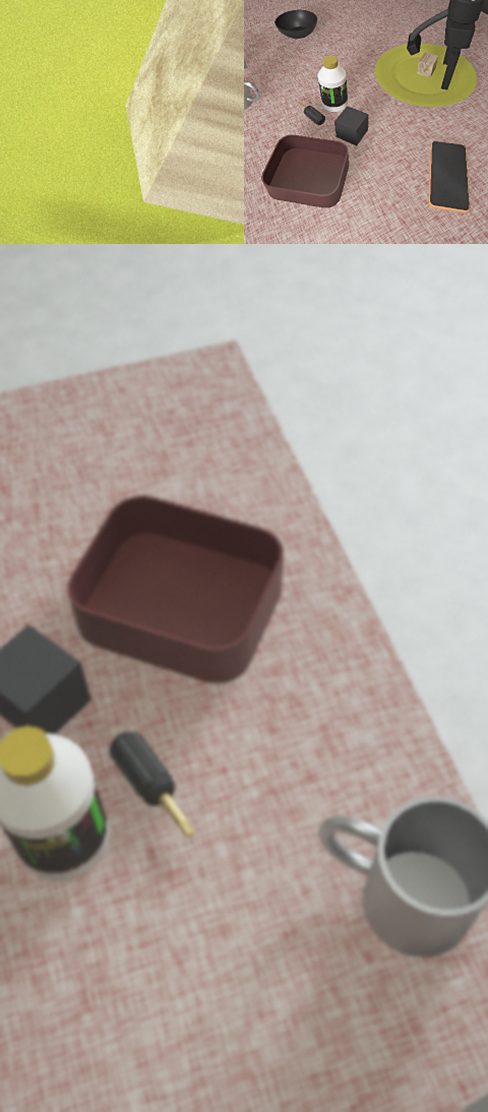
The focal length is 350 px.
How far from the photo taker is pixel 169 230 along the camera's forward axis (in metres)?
0.13

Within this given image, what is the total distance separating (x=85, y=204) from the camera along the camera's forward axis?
11.9 centimetres

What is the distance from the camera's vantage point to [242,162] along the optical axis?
0.209 feet

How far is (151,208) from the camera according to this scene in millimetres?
122

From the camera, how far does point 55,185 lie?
0.374ft

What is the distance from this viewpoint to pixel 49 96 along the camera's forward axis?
9.9cm

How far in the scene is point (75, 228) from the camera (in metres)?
0.12

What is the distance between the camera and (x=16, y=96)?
0.321ft

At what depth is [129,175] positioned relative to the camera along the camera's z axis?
0.375ft
